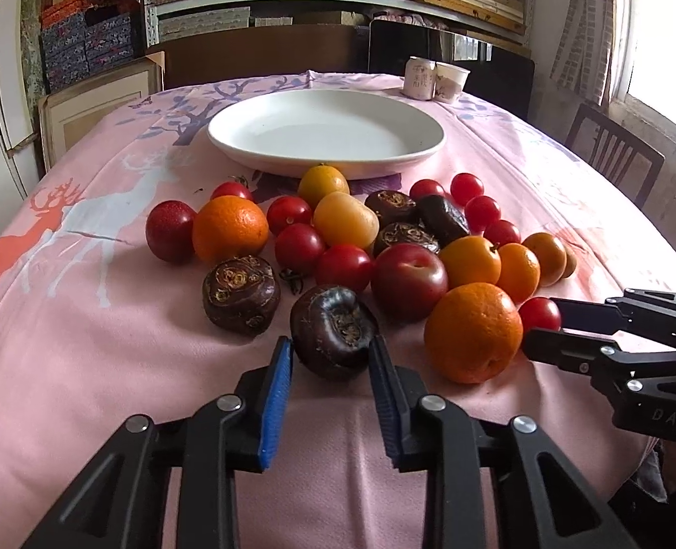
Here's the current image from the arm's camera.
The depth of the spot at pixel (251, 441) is 6.7 cm.
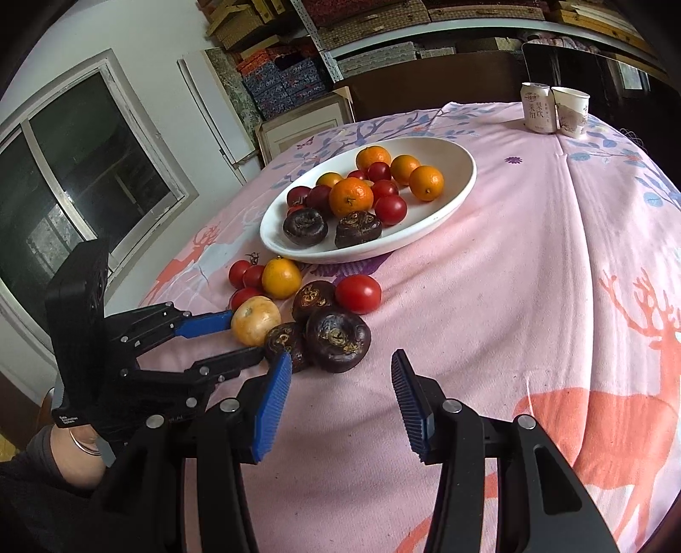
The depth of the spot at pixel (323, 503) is 10.8 cm.
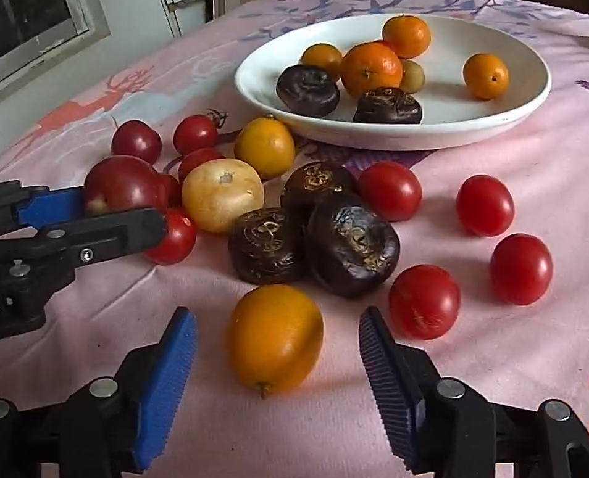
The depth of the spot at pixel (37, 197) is 15.2 cm.
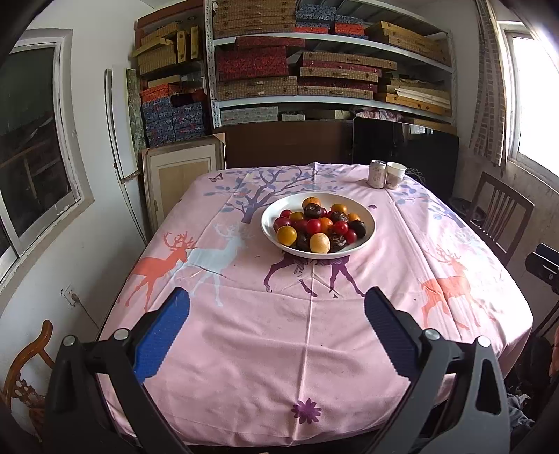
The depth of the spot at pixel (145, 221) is 151.6 cm.
